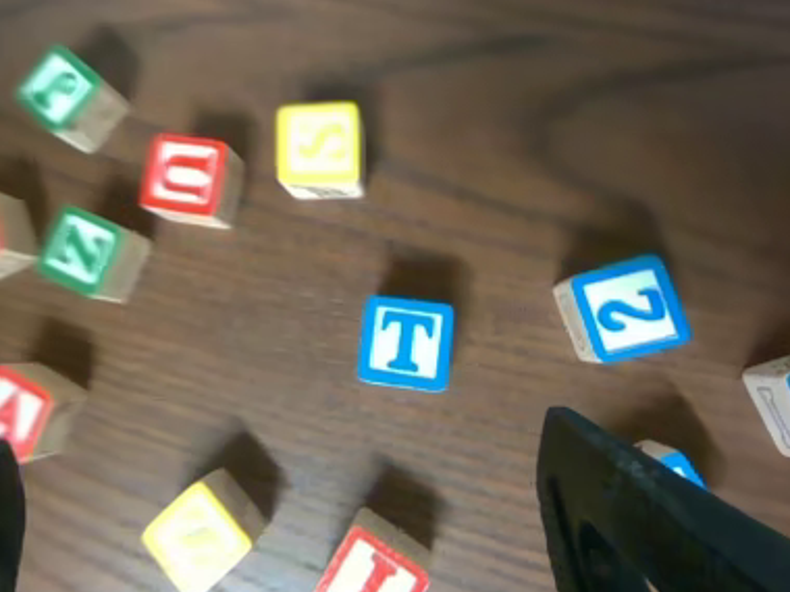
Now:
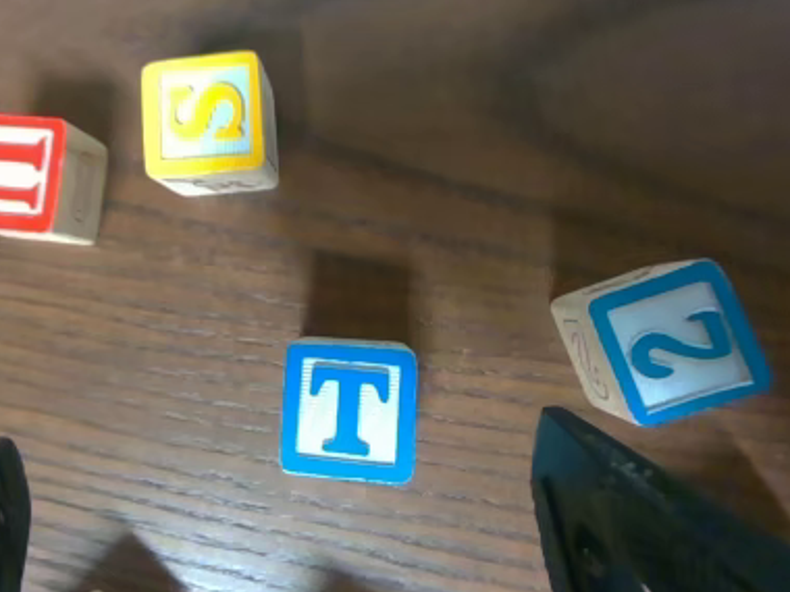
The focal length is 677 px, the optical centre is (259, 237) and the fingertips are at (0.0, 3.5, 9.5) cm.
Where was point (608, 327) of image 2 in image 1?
[583, 296]
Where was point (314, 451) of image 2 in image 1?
[381, 368]
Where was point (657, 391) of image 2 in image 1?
[614, 340]
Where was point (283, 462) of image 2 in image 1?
[359, 374]
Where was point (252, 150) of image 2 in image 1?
[351, 169]
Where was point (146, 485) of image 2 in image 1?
[259, 397]
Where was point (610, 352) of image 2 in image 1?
[583, 312]
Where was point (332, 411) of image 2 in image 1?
[394, 342]
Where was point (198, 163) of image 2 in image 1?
[314, 175]
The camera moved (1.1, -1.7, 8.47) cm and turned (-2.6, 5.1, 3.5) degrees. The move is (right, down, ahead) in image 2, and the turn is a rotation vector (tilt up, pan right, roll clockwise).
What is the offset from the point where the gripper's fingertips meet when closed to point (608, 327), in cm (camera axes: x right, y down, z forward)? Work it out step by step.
Same point in image 1: (583, 296)
Lens distortion: small
With the camera's turn undone = (583, 296) rotated by (2.6, -5.1, -3.5) degrees = (513, 246)
Disparity in x = 513 - 608 = -95 px
Pixels from centre = 513 - 259 = 254 px
Depth = (focal length * move right - pixels from centre * move ahead) / disparity = (677 * 1.1 - 254 * 8.47) / (-95) = (744.7 - 2151.38) / (-95) = -1406.68 / (-95) = 14.8 cm
Right of the camera = (x - centre x) * depth / focal length = (608 - 259) * 14.8 / 677 = 7.6 cm
Down from the camera = (y - centre y) * depth / focal length = (327 - 237) * 14.8 / 677 = 2.0 cm
From the fingertips = (right, down, depth) - fingertips = (7.6, 2.0, 14.8) - (0.0, 3.5, 9.5) = (7.6, -1.5, 5.3) cm
Between the fingers? no
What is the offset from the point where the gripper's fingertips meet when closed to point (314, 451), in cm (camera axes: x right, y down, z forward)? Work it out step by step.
Same point in image 1: (381, 368)
Lens distortion: small
With the camera's turn undone = (381, 368) rotated by (2.6, -5.1, -3.5) degrees = (326, 329)
Disparity in y = 329 - 451 = -122 px
Pixels from centre = 329 - 237 = 92 px
Depth = (focal length * move down - pixels from centre * move ahead) / disparity = (677 * (-1.7) - 92 * 8.47) / (-122) = (-1150.9 - 779.24) / (-122) = -1930.14 / (-122) = 15.8 cm
Right of the camera = (x - centre x) * depth / focal length = (314 - 259) * 15.8 / 677 = 1.3 cm
Down from the camera = (y - centre y) * depth / focal length = (451 - 237) * 15.8 / 677 = 5.0 cm
From the fingertips = (right, down, depth) - fingertips = (1.3, 5.0, 15.8) - (0.0, 3.5, 9.5) = (1.3, 1.5, 6.3) cm
Between the fingers? no
